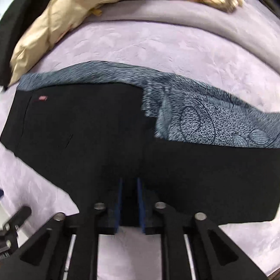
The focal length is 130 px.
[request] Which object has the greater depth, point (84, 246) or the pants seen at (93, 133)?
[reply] The pants seen at (93, 133) lies farther out.
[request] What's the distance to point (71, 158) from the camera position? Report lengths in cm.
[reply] The depth is 16.6 centimeters.
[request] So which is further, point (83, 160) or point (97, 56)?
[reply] Probably point (97, 56).
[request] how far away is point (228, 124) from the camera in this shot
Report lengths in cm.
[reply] I'd say 13.4 centimeters.
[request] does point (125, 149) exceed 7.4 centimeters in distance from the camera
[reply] Yep.
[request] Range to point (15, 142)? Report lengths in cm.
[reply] It's roughly 19.2 centimeters from the lens.
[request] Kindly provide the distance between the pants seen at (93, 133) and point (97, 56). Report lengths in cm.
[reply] Somewhere around 14.7 centimeters.
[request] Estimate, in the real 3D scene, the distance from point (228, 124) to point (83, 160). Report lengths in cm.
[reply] I get 18.9 centimeters.
